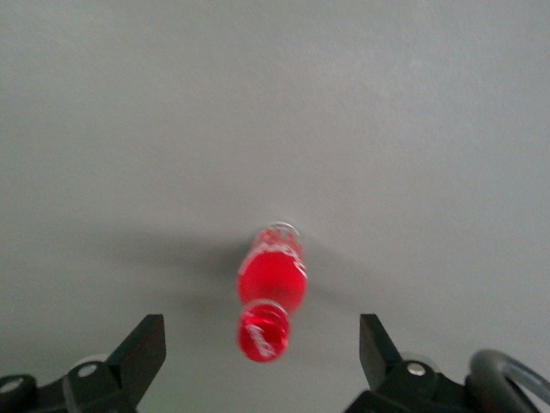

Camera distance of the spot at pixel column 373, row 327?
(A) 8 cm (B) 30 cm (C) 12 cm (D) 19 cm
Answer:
C
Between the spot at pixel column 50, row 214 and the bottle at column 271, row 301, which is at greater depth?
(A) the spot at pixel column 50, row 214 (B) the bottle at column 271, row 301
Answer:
A
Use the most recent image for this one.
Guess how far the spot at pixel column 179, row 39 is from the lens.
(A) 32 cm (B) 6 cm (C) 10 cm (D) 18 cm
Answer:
A
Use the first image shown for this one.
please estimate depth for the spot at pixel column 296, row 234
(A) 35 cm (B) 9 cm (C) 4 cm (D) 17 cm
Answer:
A
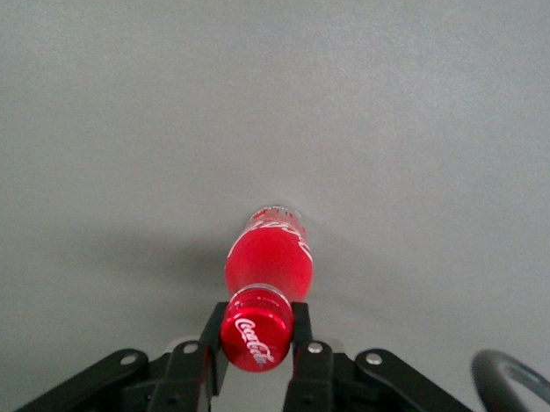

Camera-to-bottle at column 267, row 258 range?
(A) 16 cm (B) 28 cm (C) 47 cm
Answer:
A
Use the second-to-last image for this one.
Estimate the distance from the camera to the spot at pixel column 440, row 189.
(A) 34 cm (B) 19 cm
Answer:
A
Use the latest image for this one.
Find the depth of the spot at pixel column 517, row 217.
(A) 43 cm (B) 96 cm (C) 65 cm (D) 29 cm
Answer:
D
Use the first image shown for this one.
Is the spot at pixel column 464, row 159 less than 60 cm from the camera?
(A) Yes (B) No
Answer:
A
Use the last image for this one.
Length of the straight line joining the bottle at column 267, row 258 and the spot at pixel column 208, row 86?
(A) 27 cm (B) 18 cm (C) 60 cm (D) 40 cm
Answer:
B
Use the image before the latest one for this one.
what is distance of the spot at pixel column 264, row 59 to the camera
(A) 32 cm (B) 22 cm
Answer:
A
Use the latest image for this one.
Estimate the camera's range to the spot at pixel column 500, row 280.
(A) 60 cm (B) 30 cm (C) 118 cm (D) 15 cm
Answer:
B
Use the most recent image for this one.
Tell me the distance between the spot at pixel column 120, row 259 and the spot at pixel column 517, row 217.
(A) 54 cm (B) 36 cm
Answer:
B
